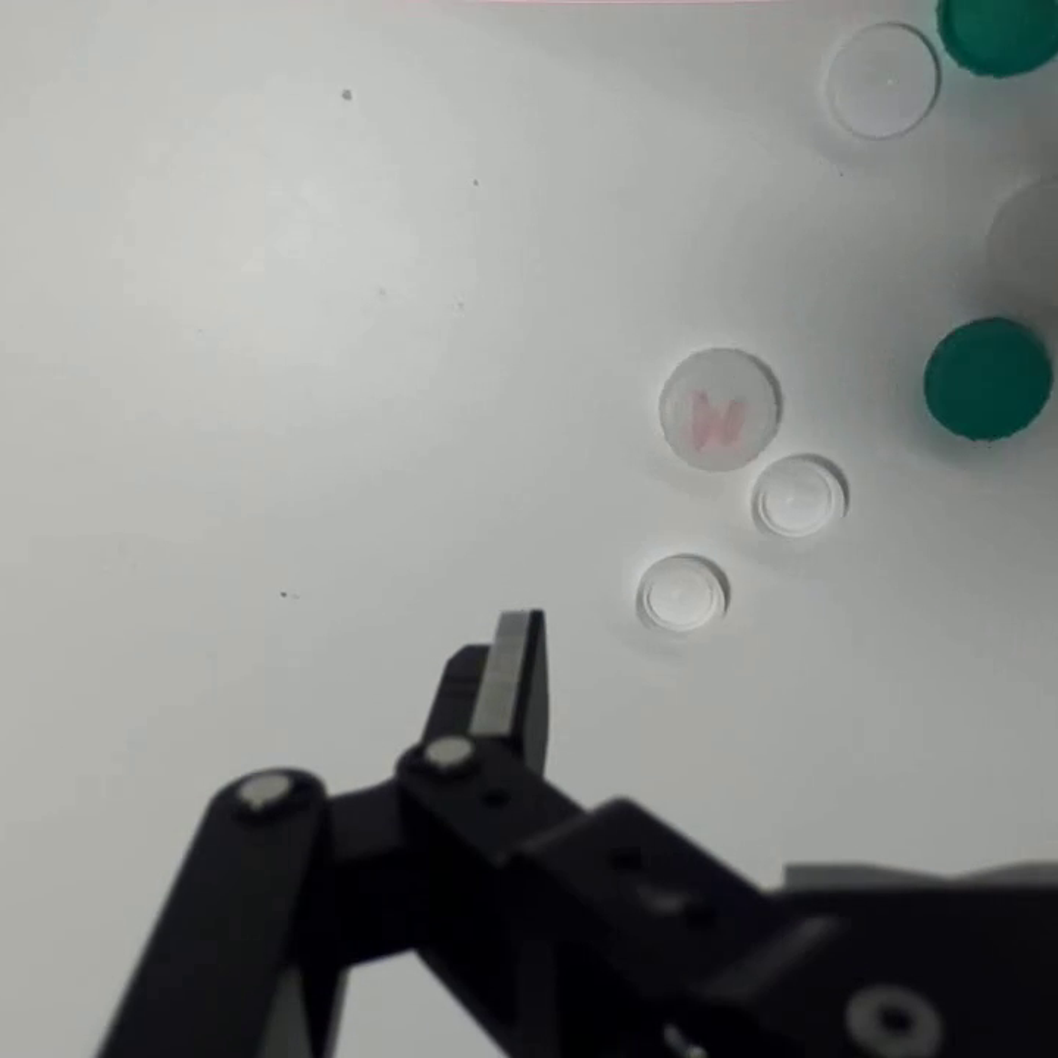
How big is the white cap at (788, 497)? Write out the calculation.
Real size: about 3.2 cm
Opposite edges: (753, 497), (845, 497)
Size in pixels = 845 - 753 = 92 px
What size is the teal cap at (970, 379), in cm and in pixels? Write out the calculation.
Real size: about 4.1 cm
Opposite edges: (925, 379), (1052, 379)
Size in pixels = 1052 - 925 = 127 px
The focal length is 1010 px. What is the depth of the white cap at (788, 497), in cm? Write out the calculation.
Depth = focal length * real size / size in pixels = 1010 * 3.2 / 92 = 35.1 cm
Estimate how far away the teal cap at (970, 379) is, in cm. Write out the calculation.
Depth = focal length * real size / size in pixels = 1010 * 4.1 / 127 = 32.6 cm
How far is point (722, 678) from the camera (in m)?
0.379
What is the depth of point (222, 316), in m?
0.329
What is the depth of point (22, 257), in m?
0.323
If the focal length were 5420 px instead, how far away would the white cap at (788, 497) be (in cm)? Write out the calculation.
Depth = focal length * real size / size in pixels = 5420 * 3.2 / 92 = 188.5 cm
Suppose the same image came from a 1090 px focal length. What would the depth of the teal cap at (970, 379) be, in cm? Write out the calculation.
Depth = focal length * real size / size in pixels = 1090 * 4.1 / 127 = 35.2 cm
